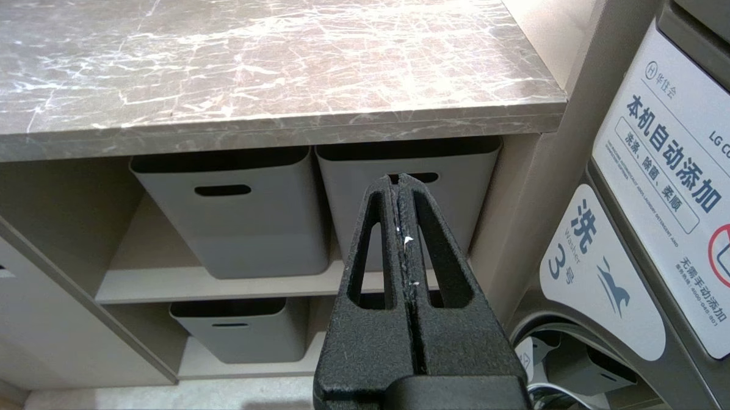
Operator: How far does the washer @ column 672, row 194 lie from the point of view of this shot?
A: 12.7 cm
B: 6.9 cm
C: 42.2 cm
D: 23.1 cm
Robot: D
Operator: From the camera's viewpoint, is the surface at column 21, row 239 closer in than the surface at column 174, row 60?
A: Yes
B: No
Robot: B
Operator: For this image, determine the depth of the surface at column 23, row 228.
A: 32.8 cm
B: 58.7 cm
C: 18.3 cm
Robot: B
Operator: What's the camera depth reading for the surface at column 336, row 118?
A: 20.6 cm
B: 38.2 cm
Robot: B
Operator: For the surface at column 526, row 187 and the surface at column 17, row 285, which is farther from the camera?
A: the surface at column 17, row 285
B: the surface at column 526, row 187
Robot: A
